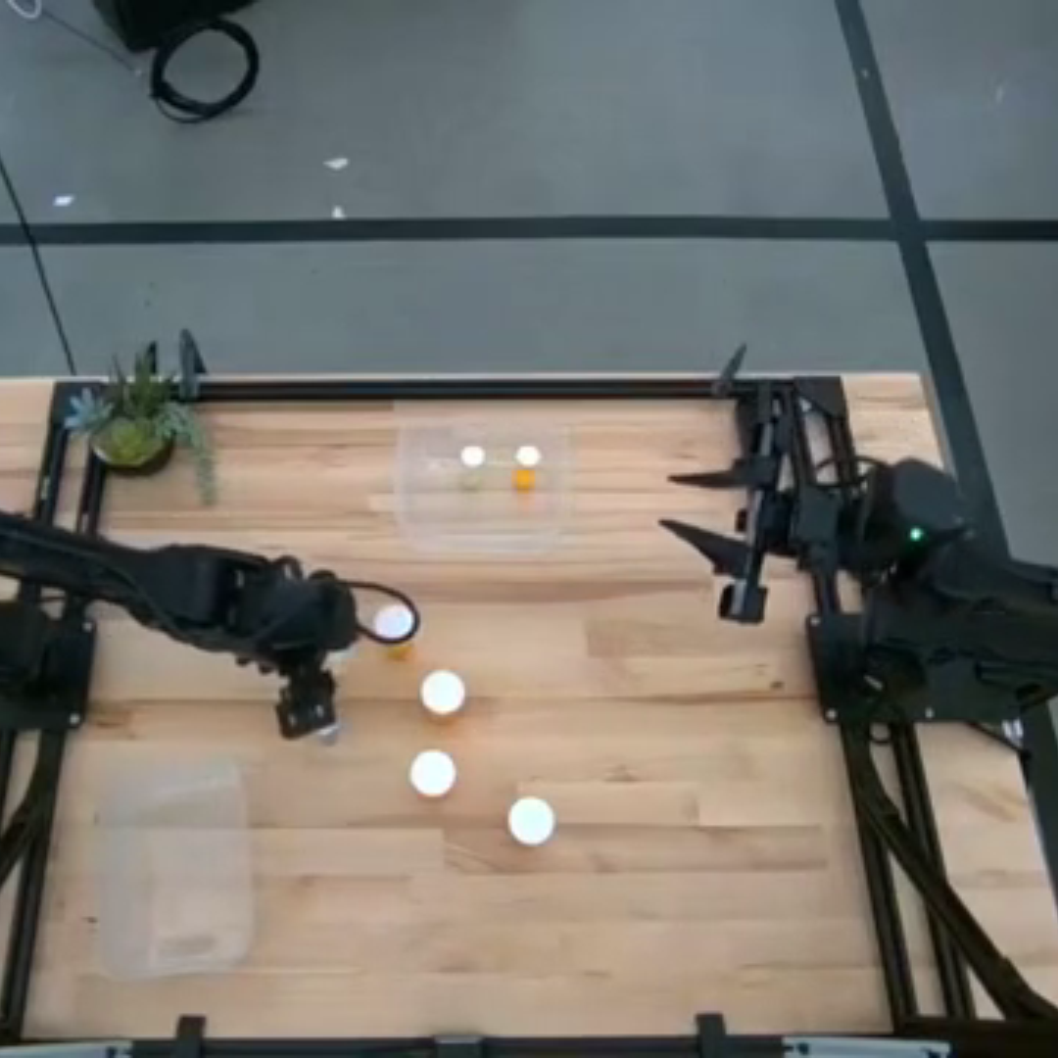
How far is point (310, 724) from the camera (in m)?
0.884
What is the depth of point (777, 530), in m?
0.797
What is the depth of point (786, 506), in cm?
79.7
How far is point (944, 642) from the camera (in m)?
0.887
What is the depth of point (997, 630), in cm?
87.4
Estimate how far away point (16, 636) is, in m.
0.895
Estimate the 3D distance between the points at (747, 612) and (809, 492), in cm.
11.3
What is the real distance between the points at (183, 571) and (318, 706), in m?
0.204
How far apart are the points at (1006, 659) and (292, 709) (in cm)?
67.4
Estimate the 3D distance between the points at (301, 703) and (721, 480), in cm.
43.7
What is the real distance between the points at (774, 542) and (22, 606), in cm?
70.2
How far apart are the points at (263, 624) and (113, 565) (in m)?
0.134
